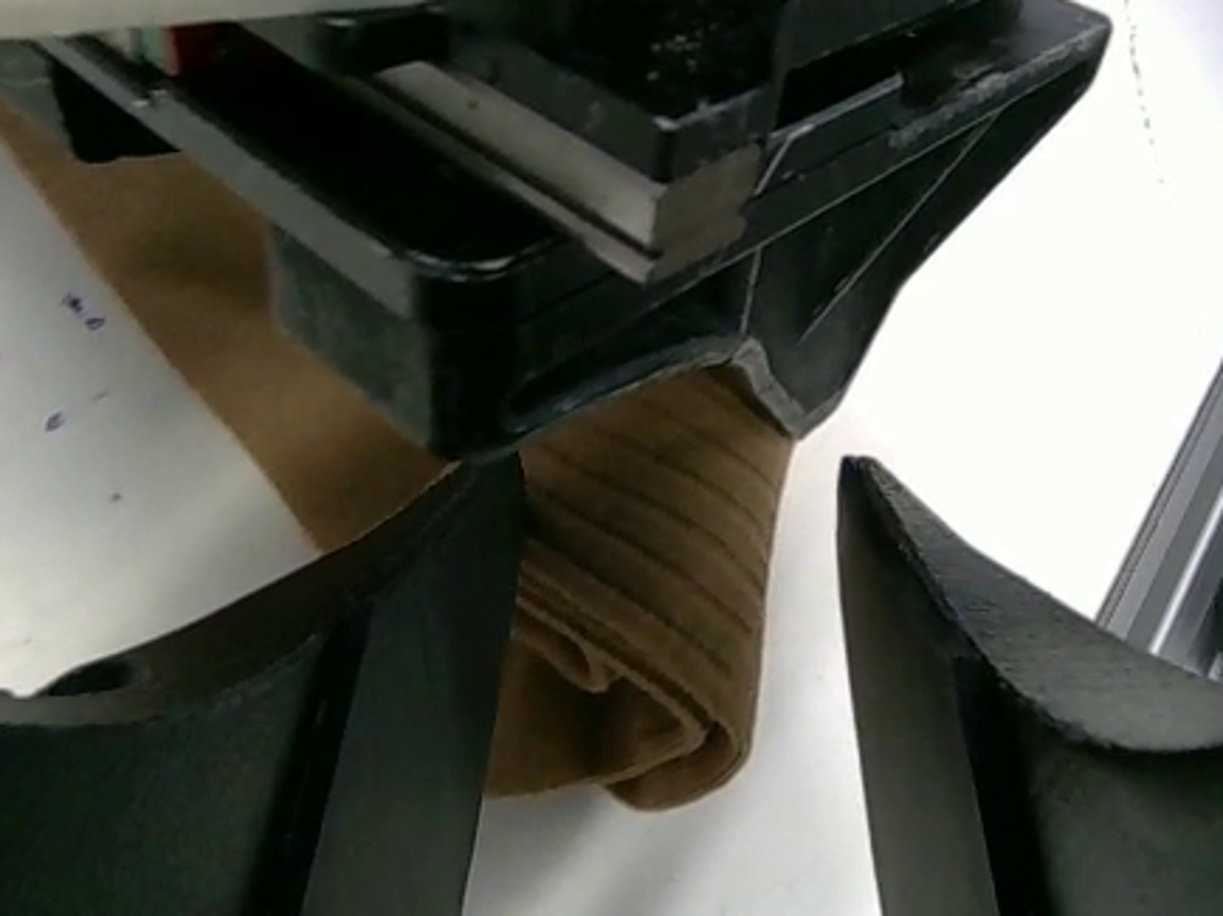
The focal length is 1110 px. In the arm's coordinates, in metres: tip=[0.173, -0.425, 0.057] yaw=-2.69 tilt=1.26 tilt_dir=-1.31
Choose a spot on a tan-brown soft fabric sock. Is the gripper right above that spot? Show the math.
Tan-brown soft fabric sock: at (632, 669)
Going straight down, the gripper lands at: (640, 488)
Error right in the image ~ 0.001 m
Error up in the image ~ -0.025 m
Image right, in the arm's axes = (cos(yaw), sin(yaw)) = (cos(-2.69), sin(-2.69)) = (-0.900, -0.436)
Image up, in the arm's axes = (-sin(yaw), cos(yaw)) = (0.436, -0.900)
Move = error right * image right + error up * image up = 0.001 * (-0.900, -0.436) + (-0.025) * (0.436, -0.900) = (-0.012, 0.022) m
New position = tip + move = (0.173, -0.425) + (-0.012, 0.022) = (0.161, -0.403) m
Length of the move = sqrt((-0.012)**2 + 0.022**2) = 0.025 m
Lined up (within 0.02 m)? 0.025 >= 0.02, so no
